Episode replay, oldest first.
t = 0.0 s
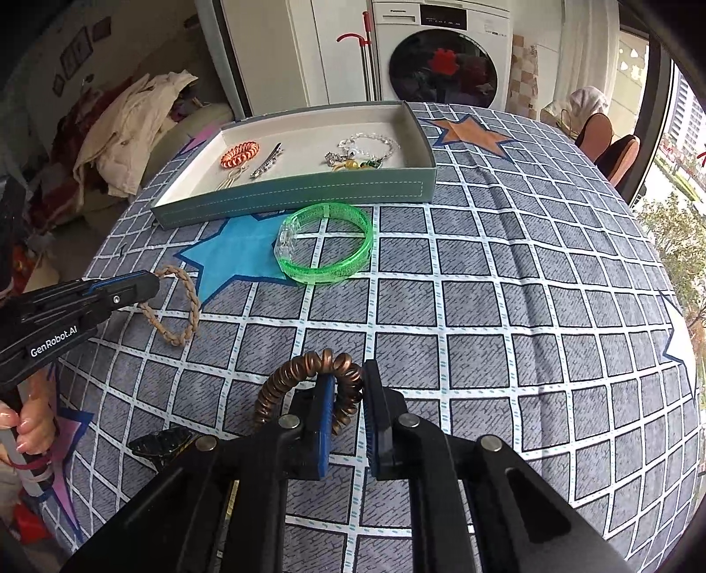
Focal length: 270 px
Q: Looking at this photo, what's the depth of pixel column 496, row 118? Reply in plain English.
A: The depth is 33 centimeters.
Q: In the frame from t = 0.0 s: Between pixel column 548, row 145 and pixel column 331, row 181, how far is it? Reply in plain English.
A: About 38 centimeters.
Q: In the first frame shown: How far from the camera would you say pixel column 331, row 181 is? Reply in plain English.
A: It's roughly 21 centimeters from the lens.
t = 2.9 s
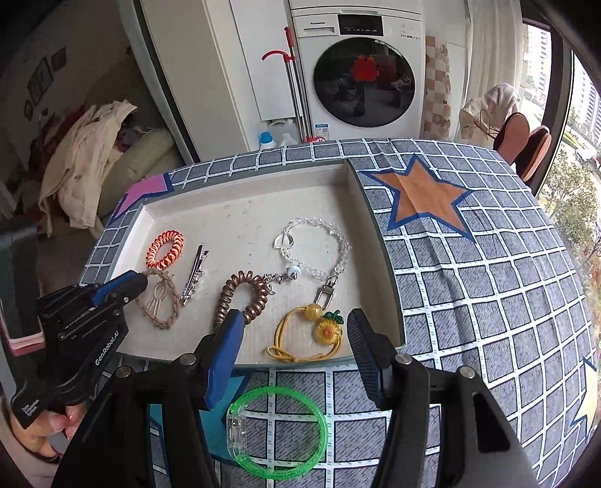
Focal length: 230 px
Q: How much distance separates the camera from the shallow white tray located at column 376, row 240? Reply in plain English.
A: 18 centimeters or so.
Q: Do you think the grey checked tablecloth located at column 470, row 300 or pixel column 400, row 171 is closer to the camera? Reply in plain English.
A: The grey checked tablecloth located at column 470, row 300 sits closer.
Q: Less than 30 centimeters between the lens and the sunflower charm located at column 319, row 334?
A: Yes
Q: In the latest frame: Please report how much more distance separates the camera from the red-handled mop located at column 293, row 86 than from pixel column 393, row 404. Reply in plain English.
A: 70 centimeters more distance.
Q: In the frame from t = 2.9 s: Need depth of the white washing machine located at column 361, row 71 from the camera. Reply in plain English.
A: About 78 centimeters.
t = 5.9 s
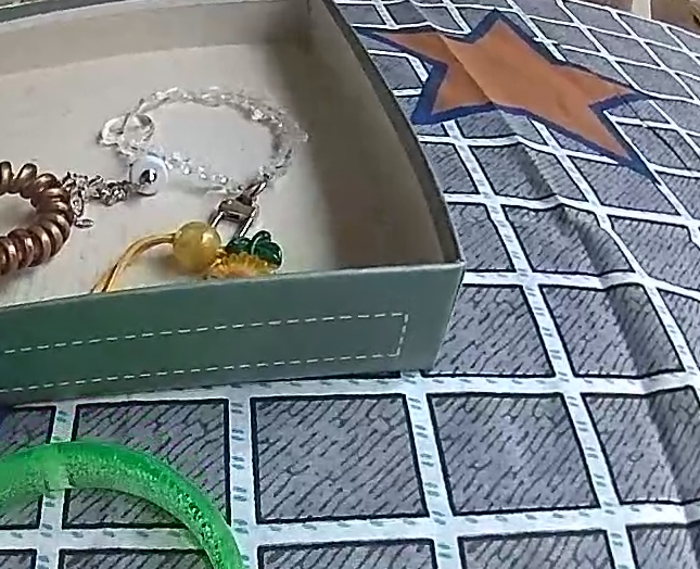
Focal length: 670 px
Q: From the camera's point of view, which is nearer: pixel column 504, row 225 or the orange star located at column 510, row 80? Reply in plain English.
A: Pixel column 504, row 225 is closest.
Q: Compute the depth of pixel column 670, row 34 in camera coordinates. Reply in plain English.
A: Approximately 42 centimeters.
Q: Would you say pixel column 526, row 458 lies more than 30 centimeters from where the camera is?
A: No
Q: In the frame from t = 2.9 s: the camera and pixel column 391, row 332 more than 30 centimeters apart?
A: No
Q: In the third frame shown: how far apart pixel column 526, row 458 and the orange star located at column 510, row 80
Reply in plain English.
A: 21 centimeters
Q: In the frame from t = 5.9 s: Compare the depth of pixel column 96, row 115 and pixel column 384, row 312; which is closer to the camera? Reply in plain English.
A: The closer one is pixel column 384, row 312.
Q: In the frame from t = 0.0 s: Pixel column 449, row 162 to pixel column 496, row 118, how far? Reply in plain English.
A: Around 23 centimeters, point to point.
